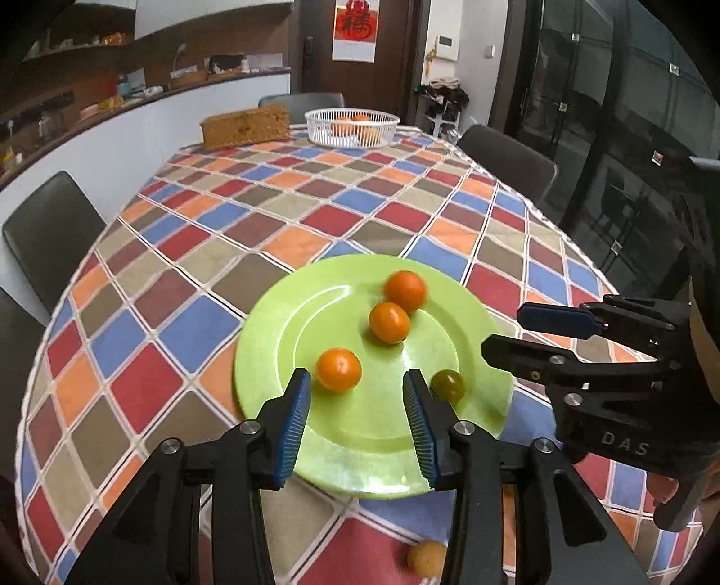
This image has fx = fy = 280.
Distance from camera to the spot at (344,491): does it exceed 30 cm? no
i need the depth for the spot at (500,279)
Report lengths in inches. 12.1 in
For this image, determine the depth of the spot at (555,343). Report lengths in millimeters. 244 mm
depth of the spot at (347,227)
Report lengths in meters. 0.353 m
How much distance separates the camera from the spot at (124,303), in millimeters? 241 mm
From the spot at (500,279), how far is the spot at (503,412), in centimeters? 18.6 cm
